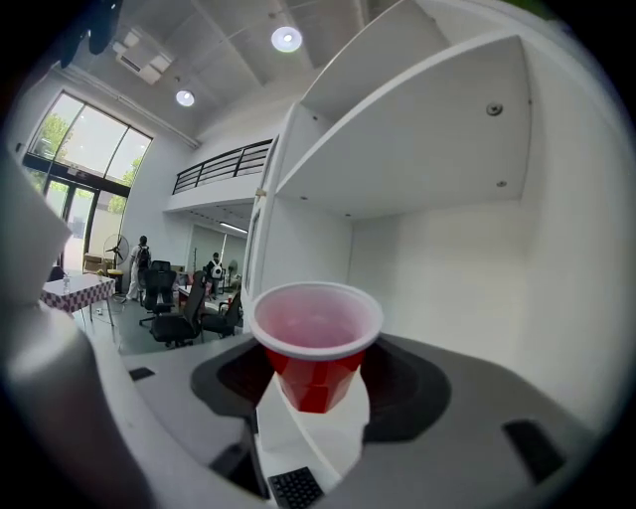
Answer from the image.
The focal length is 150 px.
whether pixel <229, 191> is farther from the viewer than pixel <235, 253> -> no
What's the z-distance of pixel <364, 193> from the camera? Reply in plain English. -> About 25.6cm.
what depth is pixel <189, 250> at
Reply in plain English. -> About 459.3cm from the camera.
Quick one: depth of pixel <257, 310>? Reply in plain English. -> Approximately 7.5cm.
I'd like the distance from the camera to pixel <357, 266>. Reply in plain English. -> About 40.8cm.
